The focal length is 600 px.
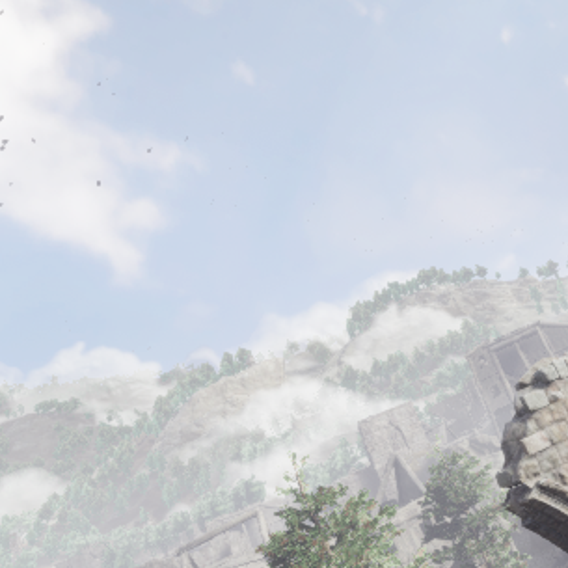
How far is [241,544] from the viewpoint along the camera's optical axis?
54942 millimetres

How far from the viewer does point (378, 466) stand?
5950cm

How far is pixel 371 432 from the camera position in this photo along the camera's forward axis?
199 ft

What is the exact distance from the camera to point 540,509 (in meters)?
8.17

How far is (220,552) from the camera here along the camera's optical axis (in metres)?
56.4

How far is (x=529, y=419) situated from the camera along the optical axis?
8.82 meters

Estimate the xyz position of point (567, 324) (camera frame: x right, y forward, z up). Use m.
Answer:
(25.30, 49.23, -3.76)

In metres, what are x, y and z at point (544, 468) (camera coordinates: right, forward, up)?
(3.97, 8.48, -2.82)

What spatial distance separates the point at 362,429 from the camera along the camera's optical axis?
61.1 meters

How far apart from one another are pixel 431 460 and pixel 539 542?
84.5 ft

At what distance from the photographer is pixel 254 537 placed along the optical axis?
82.5m

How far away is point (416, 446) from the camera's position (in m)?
59.7

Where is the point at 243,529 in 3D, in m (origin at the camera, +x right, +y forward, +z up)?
(-4.41, 80.98, -32.19)
